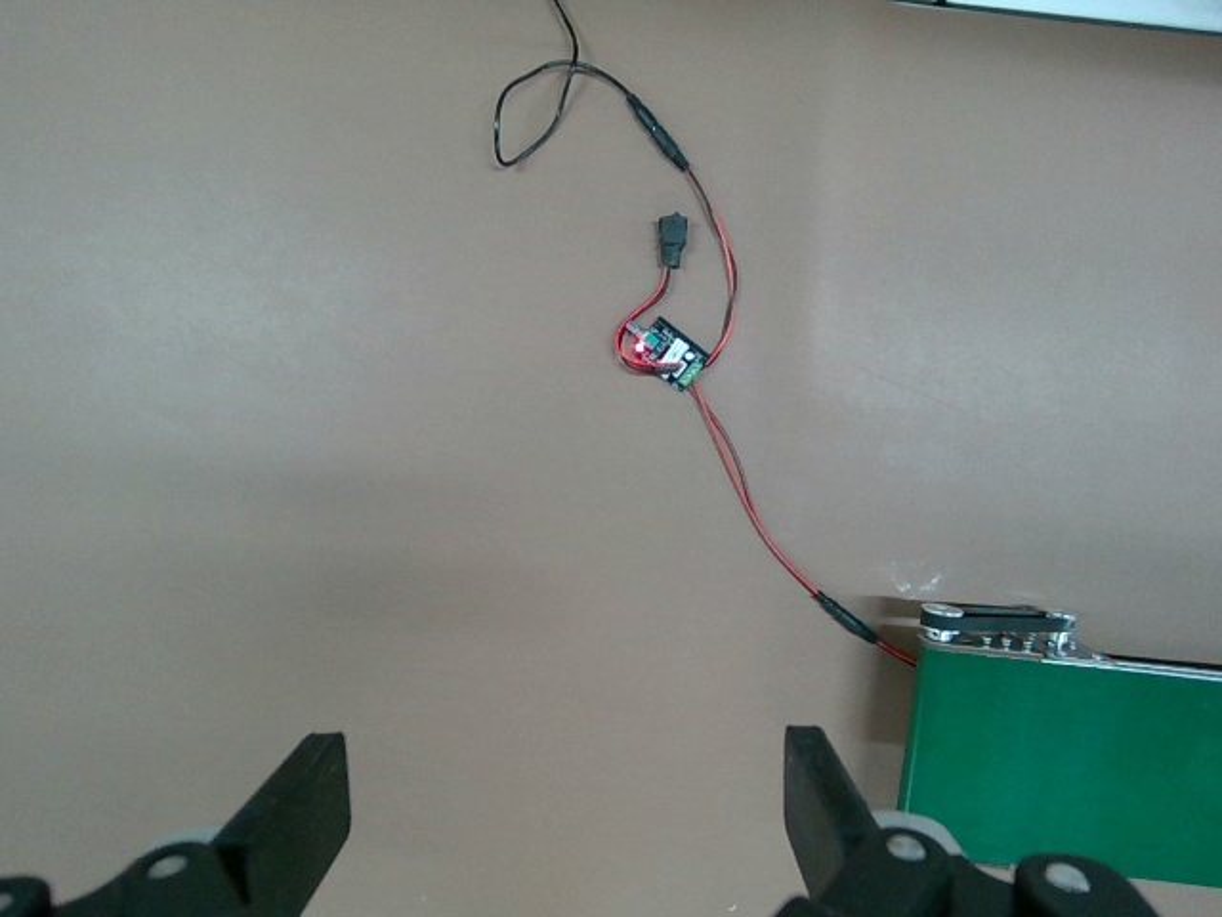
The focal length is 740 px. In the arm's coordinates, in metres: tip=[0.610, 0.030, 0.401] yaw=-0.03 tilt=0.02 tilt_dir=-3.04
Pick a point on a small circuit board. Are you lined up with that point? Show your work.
Small circuit board: pixel (669, 348)
Going straight down, the gripper lands at: (617, 499)
Error right in the image ≈ 0.042 m
Error up in the image ≈ 0.113 m
Image right, in the arm's axes = (cos(yaw), sin(yaw)) = (cos(-0.03), sin(-0.03)) = (1.000, -0.030)
Image up, in the arm's axes = (-sin(yaw), cos(yaw)) = (0.030, 1.000)
Move = error right × image right + error up × image up = 0.042 × (1.000, -0.030) + 0.113 × (0.030, 1.000) = (0.045, 0.112) m
New position = tip + move = (0.610, 0.030) + (0.045, 0.112) = (0.655, 0.142) m
Distance to move = √(0.045² + 0.112²) = 0.121 m
Lined up (within 0.02 m)? 0.121 ≥ 0.02, so no
